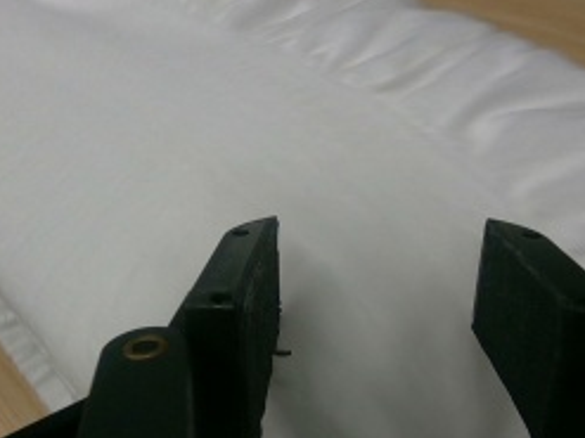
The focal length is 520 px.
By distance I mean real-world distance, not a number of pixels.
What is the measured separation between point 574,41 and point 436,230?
173 mm

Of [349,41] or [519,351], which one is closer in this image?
[519,351]

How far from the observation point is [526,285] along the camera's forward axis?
0.079 metres

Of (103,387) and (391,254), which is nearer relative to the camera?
(103,387)

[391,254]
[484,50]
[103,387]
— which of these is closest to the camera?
[103,387]

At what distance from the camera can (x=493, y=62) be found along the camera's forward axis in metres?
0.249

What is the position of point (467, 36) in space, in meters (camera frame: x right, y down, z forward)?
(0.092, -0.096, 0.268)

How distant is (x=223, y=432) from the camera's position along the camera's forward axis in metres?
0.076

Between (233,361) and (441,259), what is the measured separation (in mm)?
115

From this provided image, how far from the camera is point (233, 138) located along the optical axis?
221 millimetres

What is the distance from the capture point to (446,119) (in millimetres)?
218

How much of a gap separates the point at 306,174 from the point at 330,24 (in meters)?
0.122

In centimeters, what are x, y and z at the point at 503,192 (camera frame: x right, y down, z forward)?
(7.9, -1.0, 18.8)

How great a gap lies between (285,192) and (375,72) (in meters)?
0.090

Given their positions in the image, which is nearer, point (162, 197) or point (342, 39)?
point (162, 197)

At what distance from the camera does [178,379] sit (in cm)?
6.3

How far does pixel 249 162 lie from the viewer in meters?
0.210

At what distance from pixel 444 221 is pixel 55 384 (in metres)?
0.141

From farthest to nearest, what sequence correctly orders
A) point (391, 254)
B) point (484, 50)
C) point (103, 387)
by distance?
point (484, 50), point (391, 254), point (103, 387)

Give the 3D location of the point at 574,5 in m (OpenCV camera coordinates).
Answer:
(0.168, -0.127, 0.298)

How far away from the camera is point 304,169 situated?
0.671 ft

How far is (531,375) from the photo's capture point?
7.7 cm
